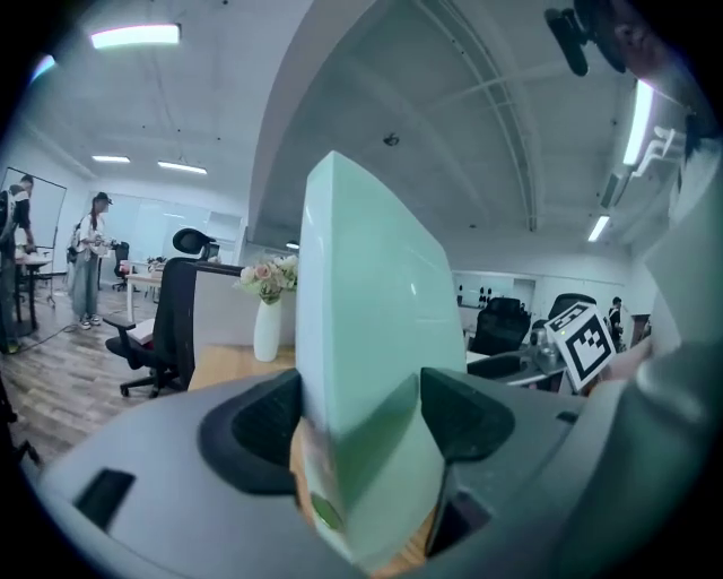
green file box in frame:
YES
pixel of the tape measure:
Not in this picture
